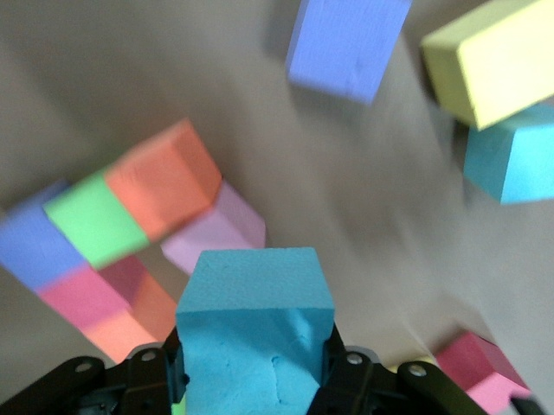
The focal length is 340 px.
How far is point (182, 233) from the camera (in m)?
0.270
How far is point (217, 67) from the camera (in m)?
0.265
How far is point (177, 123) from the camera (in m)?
0.286
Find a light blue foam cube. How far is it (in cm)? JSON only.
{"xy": [508, 155], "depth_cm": 24.1}
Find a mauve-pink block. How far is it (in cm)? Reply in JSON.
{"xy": [229, 226], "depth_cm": 26.9}
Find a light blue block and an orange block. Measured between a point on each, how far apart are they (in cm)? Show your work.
Light blue block: pixel (256, 310), depth ~ 12.1 cm
Orange block: pixel (166, 181), depth ~ 24.9 cm
Gap in the image plane ~ 9.5 cm
Depth gap = 24.9 - 12.1 = 12.8 cm
Distance = sqrt(gap in the image plane**2 + depth gap**2) = sqrt(9.5**2 + 12.8**2) = 15.9 cm
